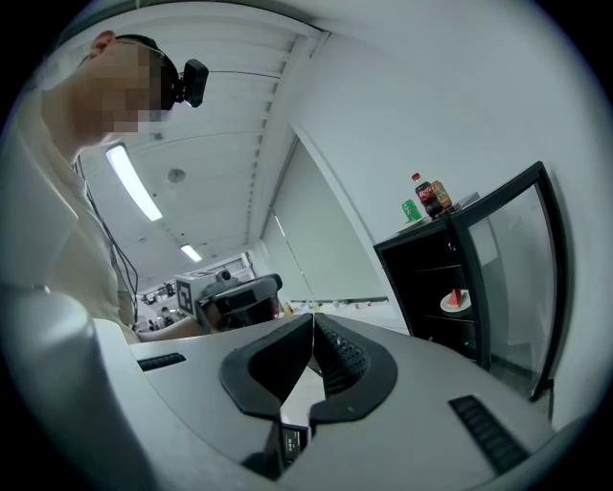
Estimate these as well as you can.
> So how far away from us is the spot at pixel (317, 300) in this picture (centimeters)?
Around 236.7 cm.
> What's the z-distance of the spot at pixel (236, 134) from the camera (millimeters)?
Around 1479 mm.
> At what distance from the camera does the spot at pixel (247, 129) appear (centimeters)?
Around 149.8 cm.
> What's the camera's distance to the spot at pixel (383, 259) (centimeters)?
Around 58.1 cm.
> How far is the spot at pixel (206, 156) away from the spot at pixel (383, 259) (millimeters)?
Around 2310 mm.
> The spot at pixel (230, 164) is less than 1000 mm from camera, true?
No.
